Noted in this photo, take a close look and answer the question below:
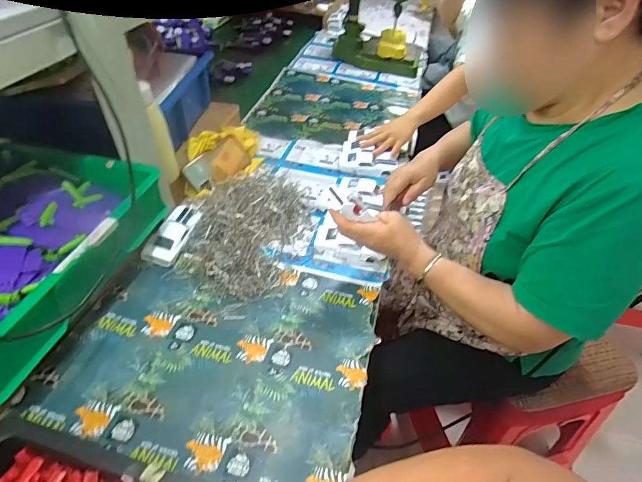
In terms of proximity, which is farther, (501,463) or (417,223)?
(417,223)

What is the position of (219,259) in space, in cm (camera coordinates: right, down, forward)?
(-16.6, 3.0, 65.2)

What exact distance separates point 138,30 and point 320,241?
1.777 ft

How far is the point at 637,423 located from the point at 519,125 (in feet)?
4.252

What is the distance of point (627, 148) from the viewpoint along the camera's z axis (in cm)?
40.2

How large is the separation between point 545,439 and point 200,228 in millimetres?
1194

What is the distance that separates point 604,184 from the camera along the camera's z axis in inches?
16.57

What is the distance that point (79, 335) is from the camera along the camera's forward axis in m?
0.563

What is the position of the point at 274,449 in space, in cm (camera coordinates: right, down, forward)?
(-5.5, 24.6, 47.0)

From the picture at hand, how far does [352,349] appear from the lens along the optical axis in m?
0.572

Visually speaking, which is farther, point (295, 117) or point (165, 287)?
point (295, 117)

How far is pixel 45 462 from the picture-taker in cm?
38.9

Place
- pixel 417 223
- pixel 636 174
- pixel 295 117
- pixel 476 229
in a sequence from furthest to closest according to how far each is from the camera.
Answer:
pixel 417 223 > pixel 295 117 > pixel 476 229 > pixel 636 174

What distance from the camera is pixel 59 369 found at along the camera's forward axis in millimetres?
530

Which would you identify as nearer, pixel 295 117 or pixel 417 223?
pixel 295 117

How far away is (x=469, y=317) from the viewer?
1.806 feet

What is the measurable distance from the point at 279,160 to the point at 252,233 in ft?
0.916

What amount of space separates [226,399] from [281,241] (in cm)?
29.5

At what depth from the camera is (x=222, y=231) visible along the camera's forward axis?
680mm

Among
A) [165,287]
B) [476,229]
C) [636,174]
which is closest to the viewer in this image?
[636,174]

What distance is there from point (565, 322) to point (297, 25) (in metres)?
1.559

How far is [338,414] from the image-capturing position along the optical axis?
0.503 m

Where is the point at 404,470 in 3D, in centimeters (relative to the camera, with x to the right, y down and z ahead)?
(7.3, 19.9, 34.0)
